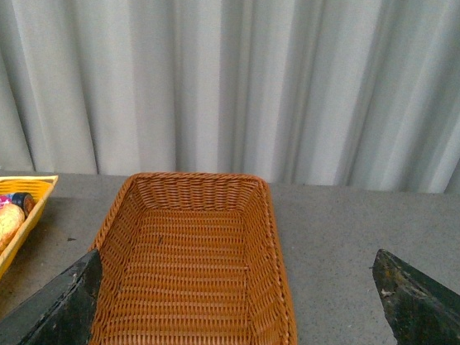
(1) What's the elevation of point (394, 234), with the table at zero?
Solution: It's 0.0 cm up.
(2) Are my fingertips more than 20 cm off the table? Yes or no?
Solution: Yes.
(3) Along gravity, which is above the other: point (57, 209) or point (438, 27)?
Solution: It's point (438, 27).
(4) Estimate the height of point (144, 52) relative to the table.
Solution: It's 26.2 cm up.
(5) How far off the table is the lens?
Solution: The camera is at 34.5 cm.
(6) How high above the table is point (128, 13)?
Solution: Its height is 32.4 cm.
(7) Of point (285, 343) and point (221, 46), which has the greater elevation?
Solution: Point (221, 46) is higher.
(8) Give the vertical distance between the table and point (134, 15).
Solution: It's 32.1 cm up.
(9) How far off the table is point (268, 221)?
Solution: Its height is 6.8 cm.
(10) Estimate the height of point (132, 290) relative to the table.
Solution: It's 1.5 cm up.
